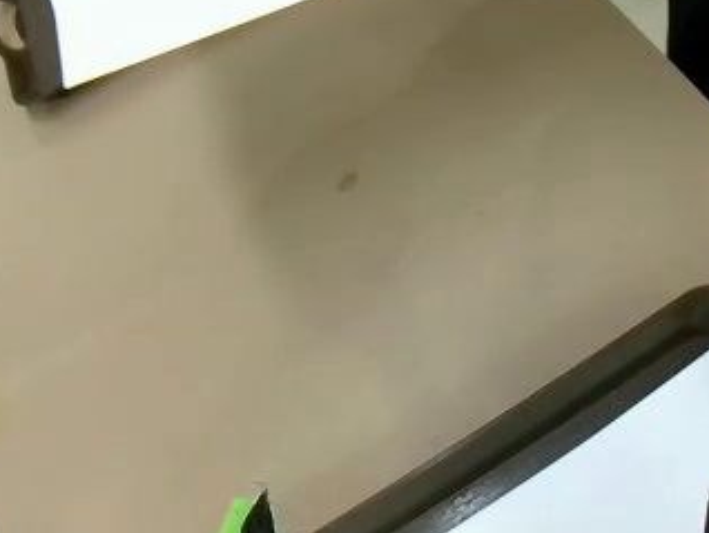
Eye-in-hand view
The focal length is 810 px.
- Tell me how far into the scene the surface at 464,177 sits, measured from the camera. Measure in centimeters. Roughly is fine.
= 53
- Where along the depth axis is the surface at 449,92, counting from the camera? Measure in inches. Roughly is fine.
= 22
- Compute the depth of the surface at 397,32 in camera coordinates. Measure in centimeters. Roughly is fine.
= 60
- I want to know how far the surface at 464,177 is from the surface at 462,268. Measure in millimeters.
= 67
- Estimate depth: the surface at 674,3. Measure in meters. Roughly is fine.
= 0.76
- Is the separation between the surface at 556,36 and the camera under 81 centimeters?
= Yes.
